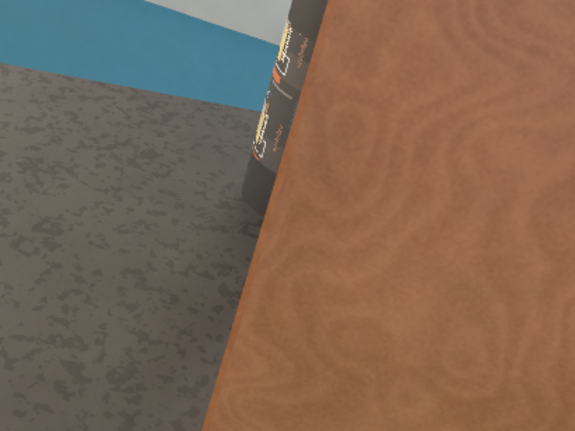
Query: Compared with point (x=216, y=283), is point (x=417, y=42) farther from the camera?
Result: No
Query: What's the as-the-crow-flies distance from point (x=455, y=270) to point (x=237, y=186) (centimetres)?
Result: Roughly 49.2 cm in a straight line.
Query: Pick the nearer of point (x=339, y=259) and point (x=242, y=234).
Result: The closer one is point (x=339, y=259).
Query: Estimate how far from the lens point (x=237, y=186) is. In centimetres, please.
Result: Looks like 74.8 cm.
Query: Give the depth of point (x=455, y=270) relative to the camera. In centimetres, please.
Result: 26.5 cm.
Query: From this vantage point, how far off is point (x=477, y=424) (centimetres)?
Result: It's roughly 28.9 cm from the lens.
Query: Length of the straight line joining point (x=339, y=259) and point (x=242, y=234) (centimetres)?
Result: Approximately 42.5 cm.
